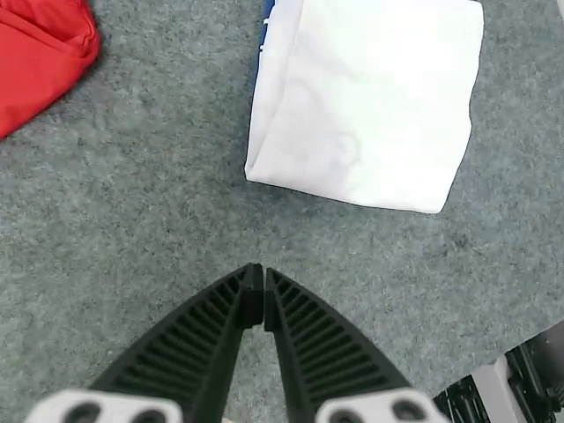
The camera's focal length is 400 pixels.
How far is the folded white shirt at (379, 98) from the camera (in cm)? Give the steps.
Actual size ≈ 15.1 cm
Opposite edges: (255, 83), (469, 109)
Size in pixels = √((469 - 255)² + (109 - 83)²) = 216 px
Distance = focal length × actual size / size in pixels = 400 × 15.1 / 216 = 28.0 cm
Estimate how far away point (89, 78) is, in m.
0.280
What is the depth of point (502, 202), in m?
0.336
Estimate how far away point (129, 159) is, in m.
0.280
